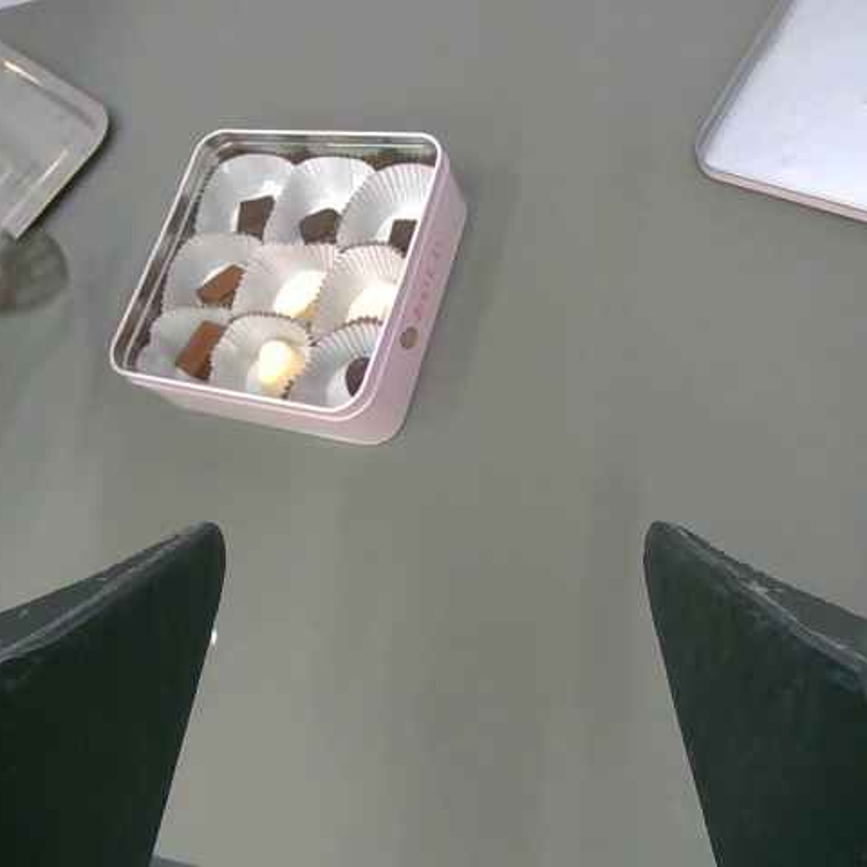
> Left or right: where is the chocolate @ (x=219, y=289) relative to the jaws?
That's left.
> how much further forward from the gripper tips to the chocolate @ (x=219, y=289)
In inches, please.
It's 11.4 in.
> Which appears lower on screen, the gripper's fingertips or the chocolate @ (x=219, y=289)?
The gripper's fingertips are lower in the photo.
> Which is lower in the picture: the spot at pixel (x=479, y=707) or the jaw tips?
The spot at pixel (x=479, y=707) is lower in the picture.
